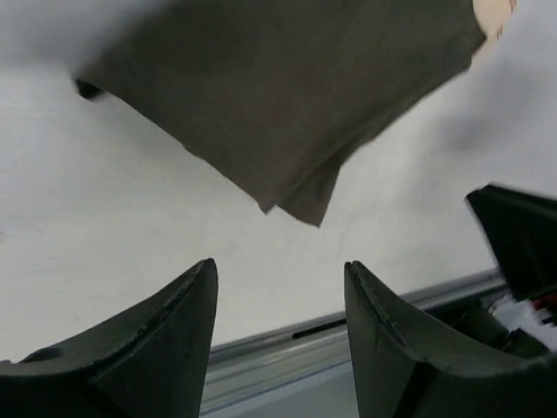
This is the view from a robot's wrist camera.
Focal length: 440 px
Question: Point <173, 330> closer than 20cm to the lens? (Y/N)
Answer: Y.

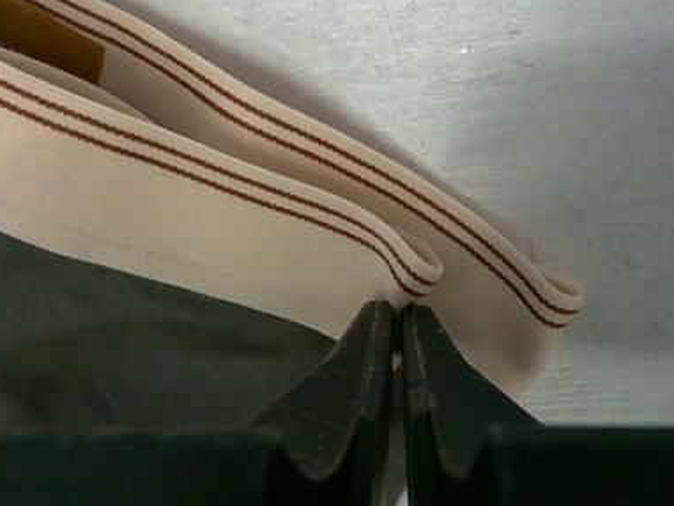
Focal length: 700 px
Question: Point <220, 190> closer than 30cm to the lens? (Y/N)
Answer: Y.

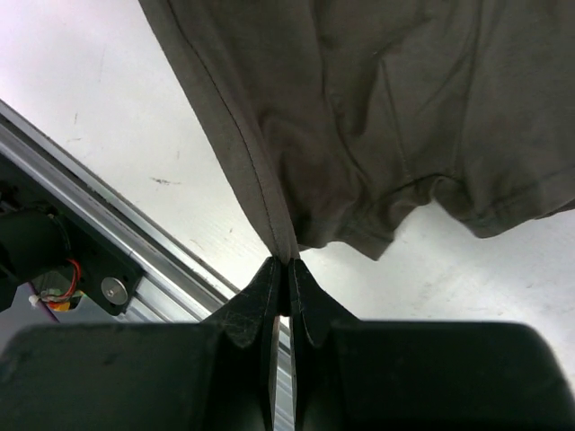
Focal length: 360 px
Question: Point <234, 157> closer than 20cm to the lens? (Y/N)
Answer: Y.

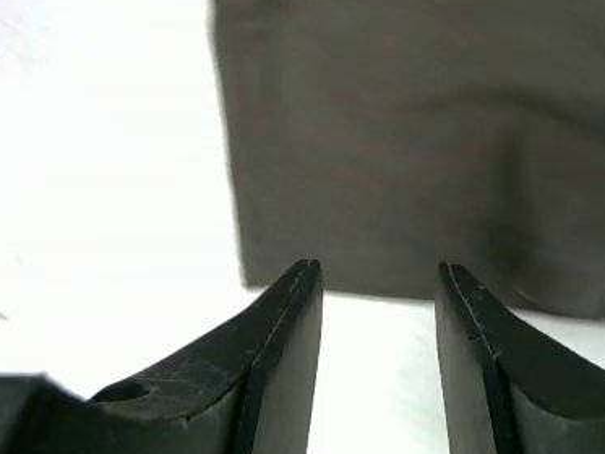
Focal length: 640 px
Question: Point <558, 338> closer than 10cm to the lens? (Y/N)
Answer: N.

